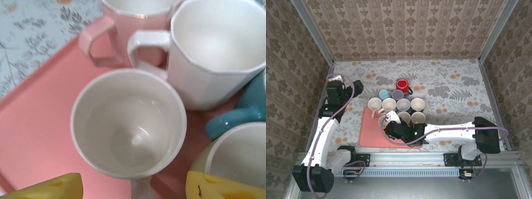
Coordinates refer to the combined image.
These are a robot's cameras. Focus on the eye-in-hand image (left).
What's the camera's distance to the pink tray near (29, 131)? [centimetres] 23.8 cm
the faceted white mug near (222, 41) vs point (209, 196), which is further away The faceted white mug near (222, 41)
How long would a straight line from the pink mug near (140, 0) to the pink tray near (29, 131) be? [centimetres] 20.1 cm
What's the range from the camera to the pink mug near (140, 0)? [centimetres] 21.9 cm
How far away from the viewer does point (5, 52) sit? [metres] 0.297 m
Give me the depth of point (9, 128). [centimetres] 24.0 cm
